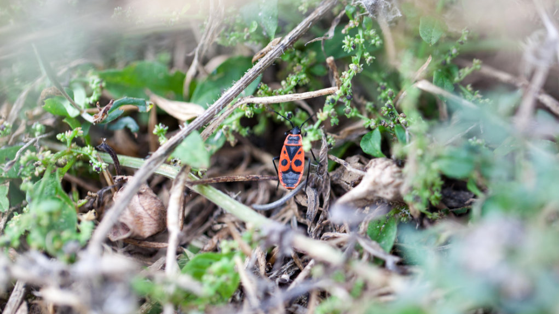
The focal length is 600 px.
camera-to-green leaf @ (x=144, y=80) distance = 0.102m
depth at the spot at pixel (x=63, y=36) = 0.102m
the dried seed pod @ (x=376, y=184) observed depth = 0.079m
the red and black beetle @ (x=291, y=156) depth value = 0.094m
